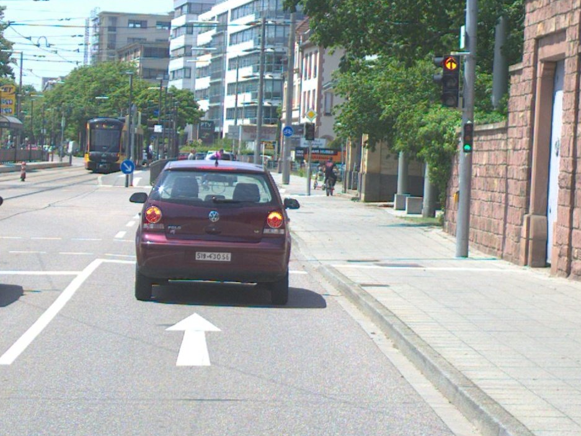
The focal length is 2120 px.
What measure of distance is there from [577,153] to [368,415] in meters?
17.0

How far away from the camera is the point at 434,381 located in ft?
48.5

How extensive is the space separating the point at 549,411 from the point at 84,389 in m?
3.38

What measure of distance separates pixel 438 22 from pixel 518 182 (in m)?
13.2

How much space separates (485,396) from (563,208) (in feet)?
57.5

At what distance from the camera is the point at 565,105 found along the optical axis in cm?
2992

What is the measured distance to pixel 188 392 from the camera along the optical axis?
1383 cm

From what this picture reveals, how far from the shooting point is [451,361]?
14905 millimetres

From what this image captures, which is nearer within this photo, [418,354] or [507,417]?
[507,417]

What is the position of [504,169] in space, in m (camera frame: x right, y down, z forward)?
(3.59, -0.81, 35.75)

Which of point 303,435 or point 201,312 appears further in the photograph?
point 201,312

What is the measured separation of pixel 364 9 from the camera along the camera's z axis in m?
44.2

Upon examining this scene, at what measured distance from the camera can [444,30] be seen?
4772 cm

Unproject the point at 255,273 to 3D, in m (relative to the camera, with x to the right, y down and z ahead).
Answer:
(-0.35, 0.55, 21.54)

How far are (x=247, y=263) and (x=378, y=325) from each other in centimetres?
254

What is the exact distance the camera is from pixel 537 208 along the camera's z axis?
30900 millimetres

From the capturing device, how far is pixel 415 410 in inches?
511

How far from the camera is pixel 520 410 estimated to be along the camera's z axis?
12.0 m

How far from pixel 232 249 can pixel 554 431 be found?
10.6 m

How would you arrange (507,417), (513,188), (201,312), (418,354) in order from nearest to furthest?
(507,417) → (418,354) → (201,312) → (513,188)

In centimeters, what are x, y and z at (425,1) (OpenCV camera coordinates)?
(281, -449, 4441)

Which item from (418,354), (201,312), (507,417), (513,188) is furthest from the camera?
(513,188)
